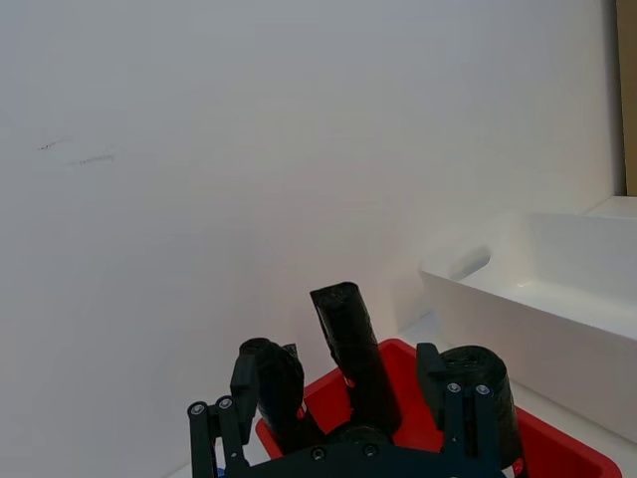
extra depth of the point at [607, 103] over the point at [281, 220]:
24.2 cm
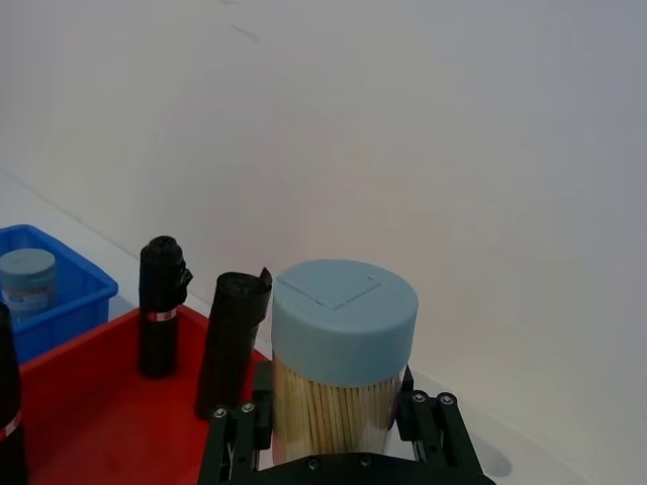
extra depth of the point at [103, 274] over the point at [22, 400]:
12.5 cm
